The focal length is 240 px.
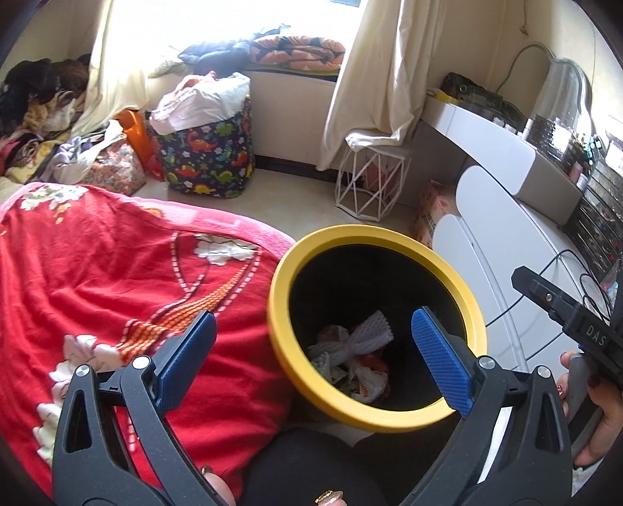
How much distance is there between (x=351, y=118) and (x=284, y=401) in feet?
3.97

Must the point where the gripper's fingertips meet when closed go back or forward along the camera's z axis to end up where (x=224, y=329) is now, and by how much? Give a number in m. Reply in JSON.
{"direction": "forward", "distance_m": 0.084}

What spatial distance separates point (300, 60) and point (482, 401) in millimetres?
1435

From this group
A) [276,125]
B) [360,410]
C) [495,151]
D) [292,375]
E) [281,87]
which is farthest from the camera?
[276,125]

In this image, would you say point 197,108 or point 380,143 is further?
point 380,143

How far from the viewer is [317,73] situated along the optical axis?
105.2 centimetres

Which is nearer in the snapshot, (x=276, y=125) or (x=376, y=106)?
(x=376, y=106)

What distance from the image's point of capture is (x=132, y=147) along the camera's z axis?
1.07 m

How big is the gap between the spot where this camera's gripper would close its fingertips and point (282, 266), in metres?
0.13

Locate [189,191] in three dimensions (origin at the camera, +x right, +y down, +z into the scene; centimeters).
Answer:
(-63.7, -29.7, 112.0)

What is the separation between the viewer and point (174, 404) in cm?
6.2

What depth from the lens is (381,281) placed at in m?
0.36

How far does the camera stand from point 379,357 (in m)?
0.39

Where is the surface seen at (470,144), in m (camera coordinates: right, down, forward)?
(0.530, -0.341, 0.611)

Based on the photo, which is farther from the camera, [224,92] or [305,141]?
[305,141]

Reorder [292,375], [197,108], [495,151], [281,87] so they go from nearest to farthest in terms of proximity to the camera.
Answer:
[292,375]
[495,151]
[197,108]
[281,87]

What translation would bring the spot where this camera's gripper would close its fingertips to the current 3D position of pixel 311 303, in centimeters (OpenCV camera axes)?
(0.1, 4.5, 20.7)

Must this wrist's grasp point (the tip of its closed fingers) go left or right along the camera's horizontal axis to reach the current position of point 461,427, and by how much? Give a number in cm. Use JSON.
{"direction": "right", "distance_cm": 4.1}

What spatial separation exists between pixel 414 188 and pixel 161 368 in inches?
59.29

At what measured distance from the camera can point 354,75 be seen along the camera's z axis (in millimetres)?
918

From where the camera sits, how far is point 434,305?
0.32m

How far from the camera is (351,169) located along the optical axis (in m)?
1.29

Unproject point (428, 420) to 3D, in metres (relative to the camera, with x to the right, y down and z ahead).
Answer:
(0.101, 0.148, 0.146)

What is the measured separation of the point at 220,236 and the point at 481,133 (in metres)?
0.78

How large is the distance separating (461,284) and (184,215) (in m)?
0.42

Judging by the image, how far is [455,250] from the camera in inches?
26.08

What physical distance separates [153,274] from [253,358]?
0.502ft
